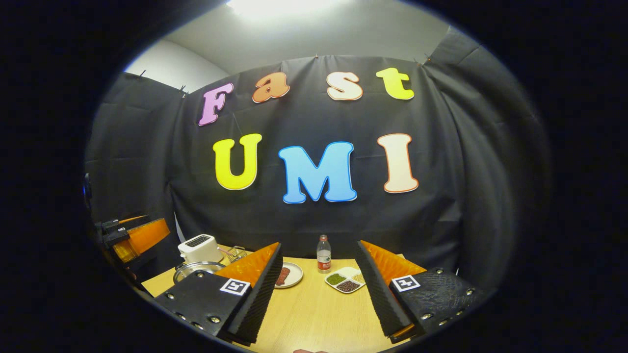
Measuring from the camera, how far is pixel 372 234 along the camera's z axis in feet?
2.16

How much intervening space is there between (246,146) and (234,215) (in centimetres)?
43.7

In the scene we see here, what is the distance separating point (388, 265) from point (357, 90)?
33.63 inches

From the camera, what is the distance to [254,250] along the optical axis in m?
0.78

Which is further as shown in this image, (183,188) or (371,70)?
(183,188)

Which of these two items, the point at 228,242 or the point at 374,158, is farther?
the point at 228,242

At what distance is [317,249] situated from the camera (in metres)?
0.60

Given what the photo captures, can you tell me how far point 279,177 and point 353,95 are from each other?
0.60m

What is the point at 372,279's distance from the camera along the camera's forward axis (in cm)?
8.5

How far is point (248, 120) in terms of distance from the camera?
76.2 centimetres

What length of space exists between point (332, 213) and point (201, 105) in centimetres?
118.7

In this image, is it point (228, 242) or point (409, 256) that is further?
point (228, 242)

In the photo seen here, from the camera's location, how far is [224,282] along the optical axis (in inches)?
2.42

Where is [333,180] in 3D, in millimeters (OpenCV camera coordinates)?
(82, -1, 699)

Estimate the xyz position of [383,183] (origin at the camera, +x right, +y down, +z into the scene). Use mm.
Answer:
(306, 14, 651)

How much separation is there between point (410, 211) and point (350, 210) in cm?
29.1

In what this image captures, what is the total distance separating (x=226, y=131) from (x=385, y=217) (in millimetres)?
1006

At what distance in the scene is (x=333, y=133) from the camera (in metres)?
0.69

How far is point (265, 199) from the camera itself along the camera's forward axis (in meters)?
0.75

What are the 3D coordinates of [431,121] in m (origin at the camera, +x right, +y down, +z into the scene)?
(0.593, -0.340, 0.587)

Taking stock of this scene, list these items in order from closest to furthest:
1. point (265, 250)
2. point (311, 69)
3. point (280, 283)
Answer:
point (265, 250), point (280, 283), point (311, 69)

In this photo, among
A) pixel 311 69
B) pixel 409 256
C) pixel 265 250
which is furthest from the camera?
pixel 311 69

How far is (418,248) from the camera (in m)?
0.59
